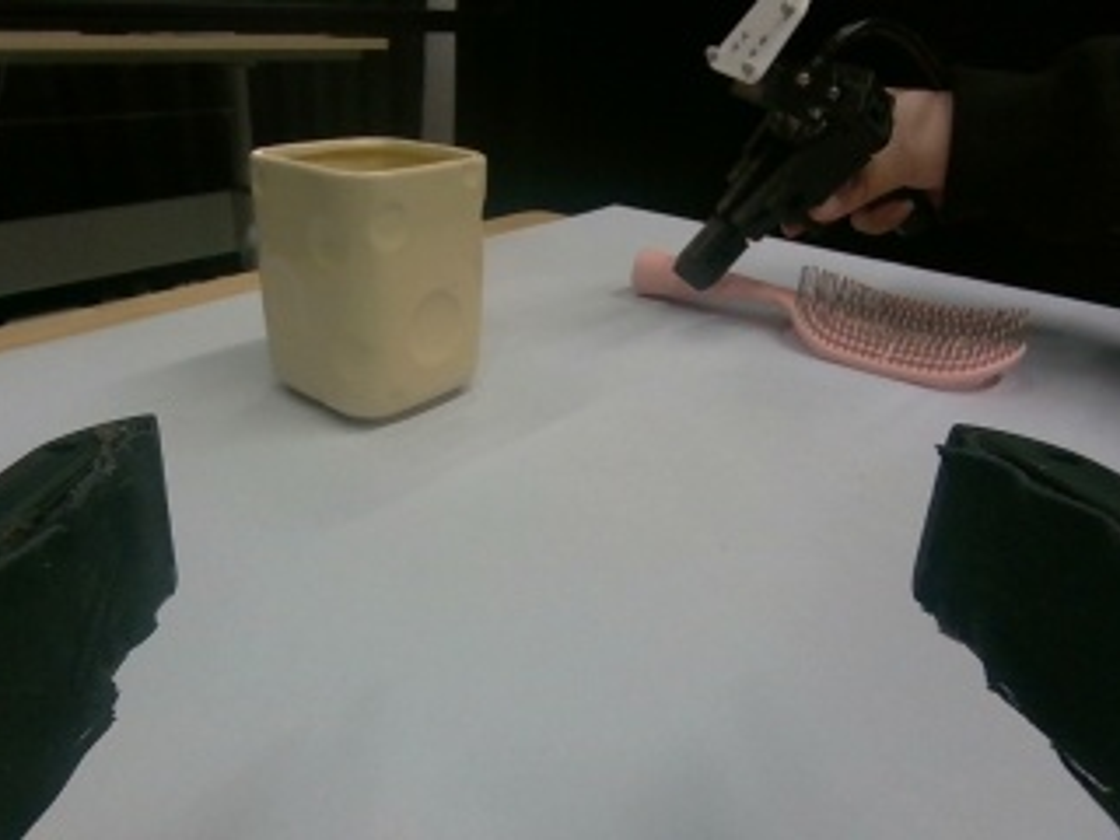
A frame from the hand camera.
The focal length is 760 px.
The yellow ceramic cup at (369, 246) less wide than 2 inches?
No

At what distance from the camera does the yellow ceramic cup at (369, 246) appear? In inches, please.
11.6 inches

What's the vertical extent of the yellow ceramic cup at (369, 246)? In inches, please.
4.3 inches

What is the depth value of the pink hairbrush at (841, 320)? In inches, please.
17.6 inches

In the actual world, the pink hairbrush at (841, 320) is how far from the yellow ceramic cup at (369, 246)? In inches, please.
11.8 inches

